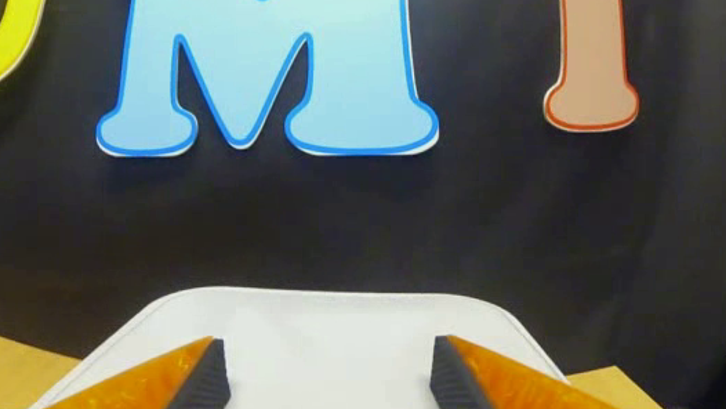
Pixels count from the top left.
The distance from the camera to the spot at (206, 362) is 13 cm.
The distance from the camera to the spot at (10, 86) is 39 cm.
The distance from the camera to the spot at (603, 242) is 50 cm.
The distance from the camera to the spot at (503, 275) is 49 cm.
The distance from the camera to the spot at (667, 242) is 50 cm.
The distance from the camera to the spot at (402, 166) is 43 cm.
The distance between the lens and the spot at (209, 166) is 42 cm.
